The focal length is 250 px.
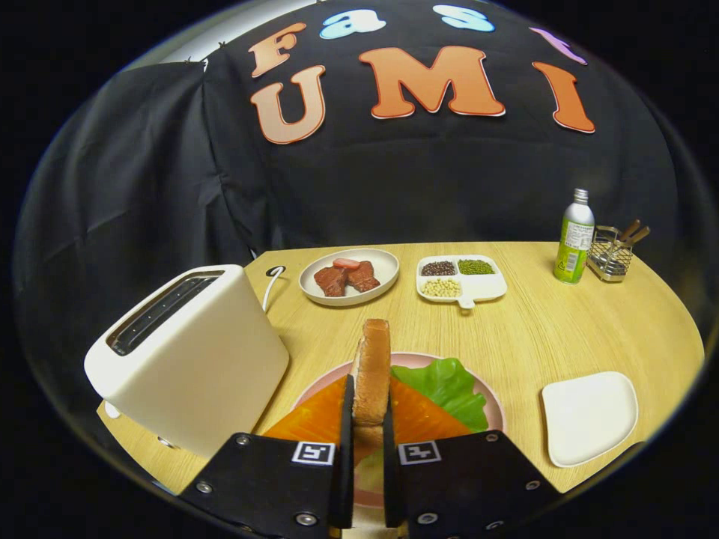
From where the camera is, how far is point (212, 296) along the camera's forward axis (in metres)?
0.187

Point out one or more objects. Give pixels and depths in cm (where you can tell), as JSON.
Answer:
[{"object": "leafy greens", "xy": [448, 385]}, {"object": "pink plate", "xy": [493, 408], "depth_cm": 16.9}, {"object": "green bottle", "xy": [574, 238], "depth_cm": 31.5}, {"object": "wooden bench", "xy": [541, 329], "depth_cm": 28.3}, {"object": "white toaster", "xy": [197, 359], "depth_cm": 15.9}, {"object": "white square tray", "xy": [590, 415]}]

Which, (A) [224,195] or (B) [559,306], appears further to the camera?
(A) [224,195]

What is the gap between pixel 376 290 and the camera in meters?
0.426

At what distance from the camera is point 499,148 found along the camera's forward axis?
20.16 inches

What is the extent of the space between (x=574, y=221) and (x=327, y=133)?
2.335 feet

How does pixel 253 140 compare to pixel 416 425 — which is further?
pixel 253 140

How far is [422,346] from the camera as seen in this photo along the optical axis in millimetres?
312

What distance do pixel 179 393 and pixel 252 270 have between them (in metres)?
0.557

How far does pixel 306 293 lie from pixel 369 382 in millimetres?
351

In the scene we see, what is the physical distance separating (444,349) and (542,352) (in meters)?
0.143

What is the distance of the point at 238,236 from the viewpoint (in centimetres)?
90.9

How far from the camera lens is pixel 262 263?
2.260 ft

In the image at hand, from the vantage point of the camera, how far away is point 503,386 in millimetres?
217

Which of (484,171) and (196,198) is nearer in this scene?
(484,171)

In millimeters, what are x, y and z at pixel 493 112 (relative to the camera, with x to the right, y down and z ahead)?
(354, -495, 452)

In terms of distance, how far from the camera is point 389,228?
767mm

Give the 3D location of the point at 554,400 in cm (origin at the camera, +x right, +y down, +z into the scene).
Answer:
(21.3, 16.2, 16.4)
